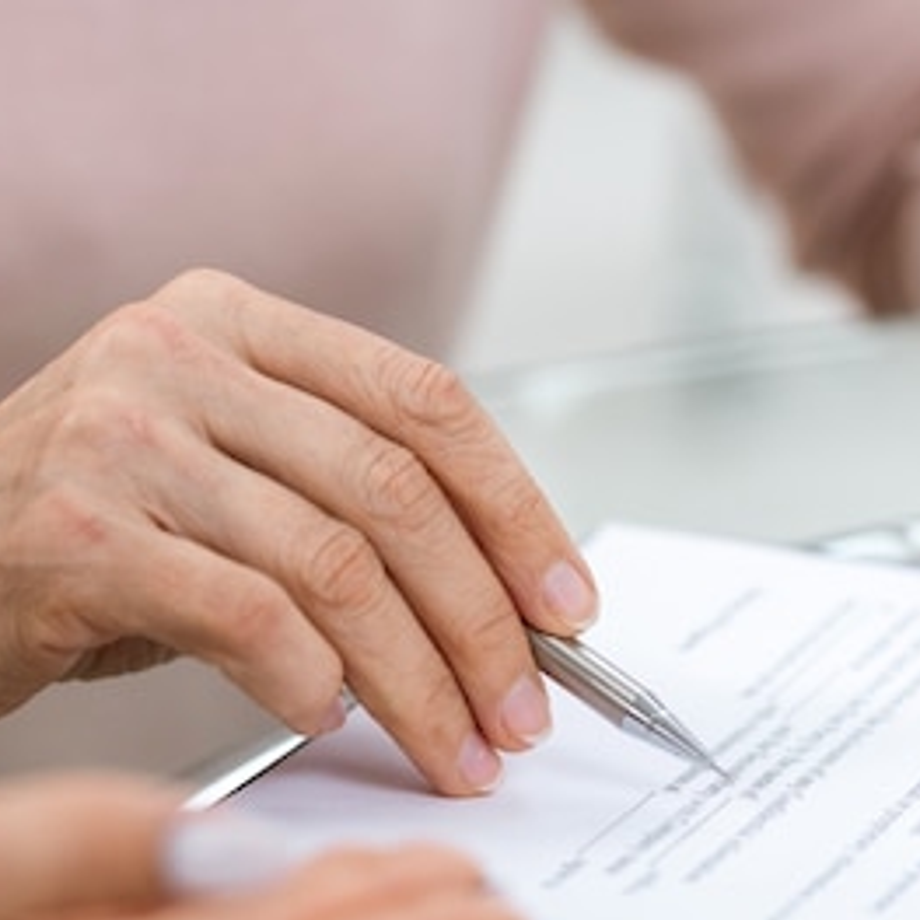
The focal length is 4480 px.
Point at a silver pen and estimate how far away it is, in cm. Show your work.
Position in the image: (617, 697)
Endpoints: (529, 634), (725, 771)
Apparent size = √((725 − 529)² + (771 − 634)²) = 239 px
Physical size ≈ 4.5 cm
Depth = focal length × physical size ÷ apparent size = 4480 × 4.5 ÷ 239 = 84.4 cm
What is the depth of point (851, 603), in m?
0.93
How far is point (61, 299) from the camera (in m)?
1.10
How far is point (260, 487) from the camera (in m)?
0.83
